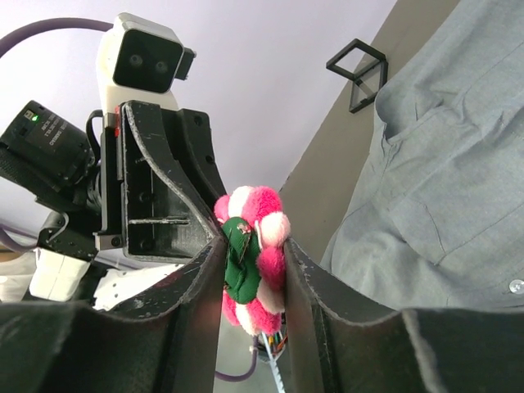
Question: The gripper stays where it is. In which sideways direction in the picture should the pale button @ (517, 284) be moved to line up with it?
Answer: Left.

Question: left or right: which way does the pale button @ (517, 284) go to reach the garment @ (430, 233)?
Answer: Left.

